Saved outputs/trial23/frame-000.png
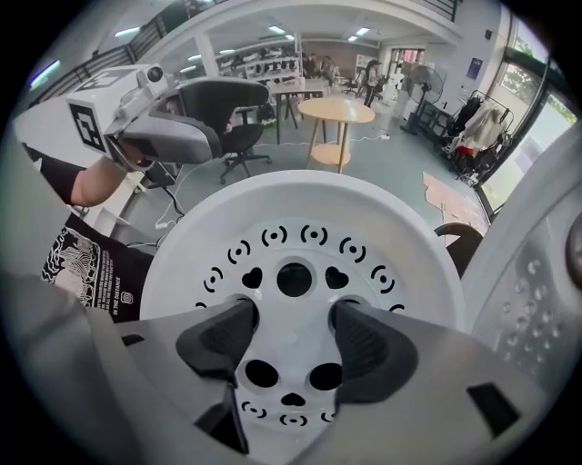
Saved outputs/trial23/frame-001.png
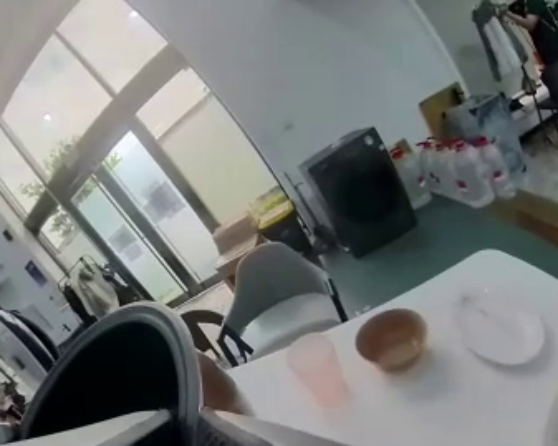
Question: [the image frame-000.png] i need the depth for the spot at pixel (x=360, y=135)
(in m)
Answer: 2.28

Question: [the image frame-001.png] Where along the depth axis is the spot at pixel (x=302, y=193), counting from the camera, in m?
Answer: 2.93

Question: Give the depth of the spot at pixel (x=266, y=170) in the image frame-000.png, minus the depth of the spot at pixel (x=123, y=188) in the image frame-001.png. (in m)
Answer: -1.77

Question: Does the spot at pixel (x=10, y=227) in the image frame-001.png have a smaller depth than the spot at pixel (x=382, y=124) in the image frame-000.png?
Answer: nope

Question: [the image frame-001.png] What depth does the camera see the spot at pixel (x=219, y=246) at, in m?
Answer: 3.09

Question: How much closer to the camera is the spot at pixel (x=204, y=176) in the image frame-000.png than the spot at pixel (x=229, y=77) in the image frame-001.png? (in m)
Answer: 1.24

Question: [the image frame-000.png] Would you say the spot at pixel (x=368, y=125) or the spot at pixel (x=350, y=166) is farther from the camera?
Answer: spot at pixel (x=368, y=125)

